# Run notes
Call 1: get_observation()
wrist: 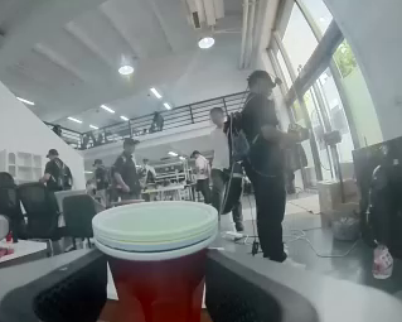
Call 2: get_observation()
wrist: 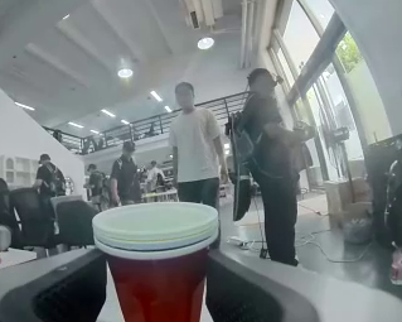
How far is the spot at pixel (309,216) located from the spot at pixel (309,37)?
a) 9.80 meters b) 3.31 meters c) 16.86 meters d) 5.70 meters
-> b
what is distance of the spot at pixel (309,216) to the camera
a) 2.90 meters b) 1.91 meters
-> a
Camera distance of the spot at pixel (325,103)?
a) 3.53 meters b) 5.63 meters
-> a
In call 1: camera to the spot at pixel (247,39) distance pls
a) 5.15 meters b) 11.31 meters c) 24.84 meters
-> a
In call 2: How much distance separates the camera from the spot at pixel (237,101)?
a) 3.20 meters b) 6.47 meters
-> b
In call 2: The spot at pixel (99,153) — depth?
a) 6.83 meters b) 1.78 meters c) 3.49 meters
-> a
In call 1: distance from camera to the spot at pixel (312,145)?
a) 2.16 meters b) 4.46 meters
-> b
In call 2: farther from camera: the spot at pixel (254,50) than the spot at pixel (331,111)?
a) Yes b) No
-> a
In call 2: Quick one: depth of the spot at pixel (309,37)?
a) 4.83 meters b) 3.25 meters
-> b
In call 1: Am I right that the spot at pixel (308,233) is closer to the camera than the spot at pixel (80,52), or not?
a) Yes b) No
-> a
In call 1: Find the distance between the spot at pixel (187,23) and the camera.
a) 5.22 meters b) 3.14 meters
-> a
